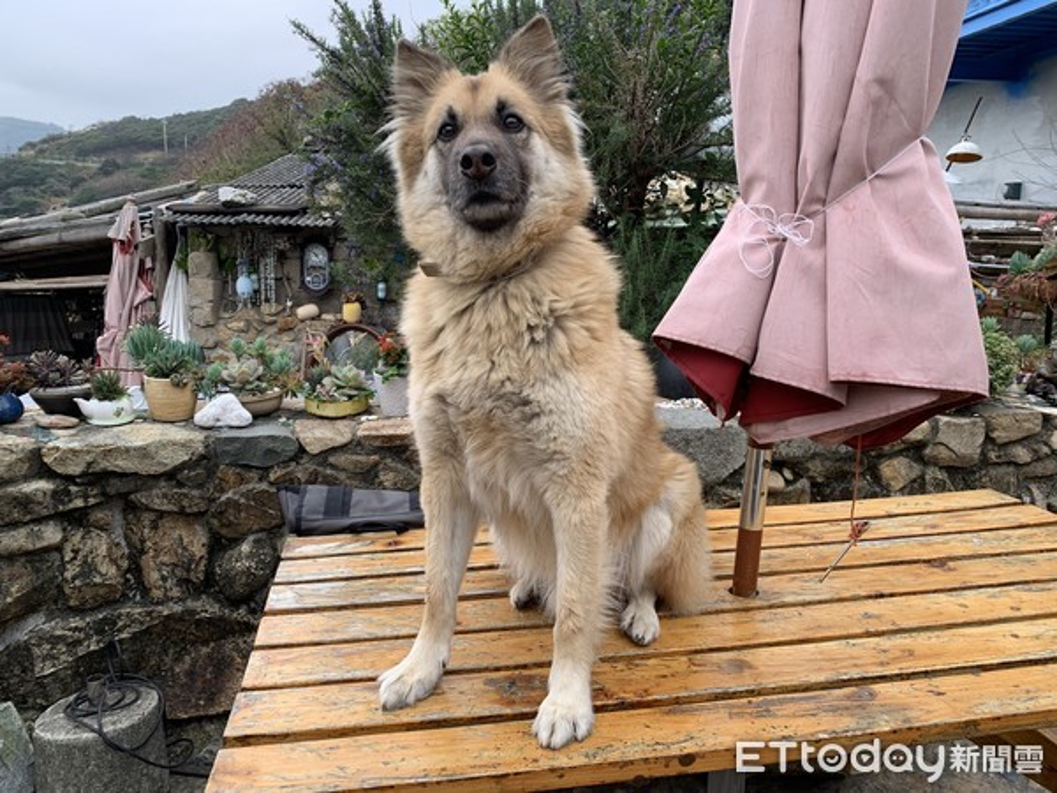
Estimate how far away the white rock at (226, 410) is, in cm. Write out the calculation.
Edges: (193, 418), (252, 417)
Real size: about 27.2 cm
Apparent size = sqrt((252 - 193)^2 + (418 - 417)^2) = 59 px
Focal length: about 680 px
Distance = focal length * real size / apparent size = 680 * 27.2 / 59 = 313.5 cm
